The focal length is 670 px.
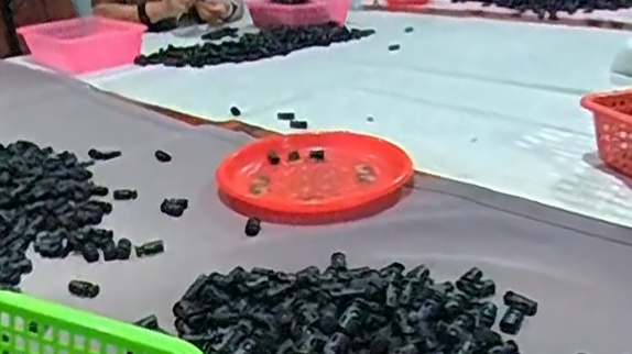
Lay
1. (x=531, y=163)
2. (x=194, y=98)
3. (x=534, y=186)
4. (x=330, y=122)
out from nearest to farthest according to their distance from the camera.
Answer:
(x=534, y=186) → (x=531, y=163) → (x=330, y=122) → (x=194, y=98)

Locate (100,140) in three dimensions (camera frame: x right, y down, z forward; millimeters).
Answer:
(-338, -58, 1054)

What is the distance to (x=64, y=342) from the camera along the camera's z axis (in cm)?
42.8

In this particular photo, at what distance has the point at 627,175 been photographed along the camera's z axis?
824mm

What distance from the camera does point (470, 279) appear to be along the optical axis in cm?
58.7

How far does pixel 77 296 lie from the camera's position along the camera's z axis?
23.57 inches

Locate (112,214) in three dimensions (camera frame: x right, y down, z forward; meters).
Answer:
(-0.232, 0.043, 0.767)

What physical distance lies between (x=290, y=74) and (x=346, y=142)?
46.9 centimetres

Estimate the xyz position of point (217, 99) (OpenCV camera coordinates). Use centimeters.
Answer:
(-20.0, -15.8, 136.2)

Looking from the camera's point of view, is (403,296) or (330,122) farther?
(330,122)

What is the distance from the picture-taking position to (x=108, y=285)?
62.6cm

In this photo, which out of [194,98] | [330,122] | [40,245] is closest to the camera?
[40,245]

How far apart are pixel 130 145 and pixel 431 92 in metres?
0.54

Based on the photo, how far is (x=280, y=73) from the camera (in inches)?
54.72

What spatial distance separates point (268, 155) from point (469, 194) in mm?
270

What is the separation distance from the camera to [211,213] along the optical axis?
2.505ft

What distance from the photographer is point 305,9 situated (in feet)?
6.94

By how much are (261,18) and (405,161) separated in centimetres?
143.5

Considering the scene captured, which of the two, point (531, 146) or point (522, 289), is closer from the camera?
point (522, 289)

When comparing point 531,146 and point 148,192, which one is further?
point 531,146

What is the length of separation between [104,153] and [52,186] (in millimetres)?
180

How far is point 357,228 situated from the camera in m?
0.70

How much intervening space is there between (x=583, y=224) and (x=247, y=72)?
2.962 feet
